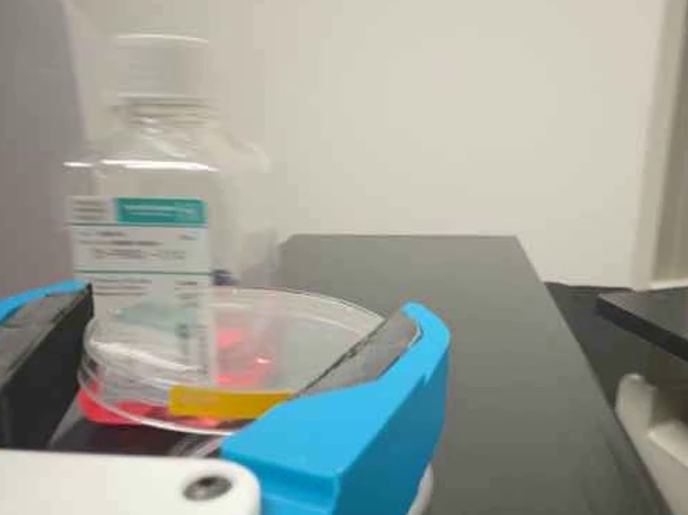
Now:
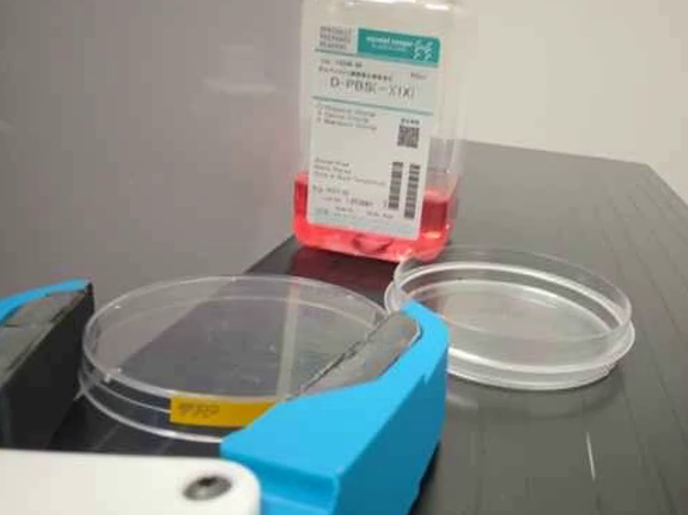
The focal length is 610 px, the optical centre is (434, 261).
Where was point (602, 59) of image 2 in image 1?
[477, 132]
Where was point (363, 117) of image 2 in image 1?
[137, 285]
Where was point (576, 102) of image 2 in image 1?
[459, 174]
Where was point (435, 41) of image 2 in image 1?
[198, 202]
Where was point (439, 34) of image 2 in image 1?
[202, 195]
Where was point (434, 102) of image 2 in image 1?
[208, 260]
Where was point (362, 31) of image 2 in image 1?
[118, 201]
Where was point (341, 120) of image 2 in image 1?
[113, 290]
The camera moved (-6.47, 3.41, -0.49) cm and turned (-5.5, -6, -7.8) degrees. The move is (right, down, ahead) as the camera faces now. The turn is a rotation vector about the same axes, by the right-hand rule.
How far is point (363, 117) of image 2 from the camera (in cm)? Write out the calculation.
In image 1: (137, 285)
Lens distortion: small
Without the rotation = (137, 285) rotated by (5.5, 6, 7.8) degrees = (215, 192)
Parallax in x = 215 - 363 = -148 px
Pixels from centre = 215 - 434 = -219 px
Depth = (focal length · move right - pixels from centre · move ahead) / parallax = (610 · (-6.47) - (-219) · (-0.49)) / (-148) = (-3946.7 - 107.31) / (-148) = -4054.01 / (-148) = 27.4 cm
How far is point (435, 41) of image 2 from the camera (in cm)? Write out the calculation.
In image 1: (198, 202)
Lens distortion: small
Without the rotation = (198, 202) rotated by (5.5, 6, 7.8) degrees = (279, 118)
Parallax in x = 279 - 435 = -156 px
Pixels from centre = 279 - 434 = -155 px
Depth = (focal length · move right - pixels from centre · move ahead) / parallax = (610 · (-6.47) - (-155) · (-0.49)) / (-156) = (-3946.7 - 75.95) / (-156) = -4022.65 / (-156) = 25.8 cm
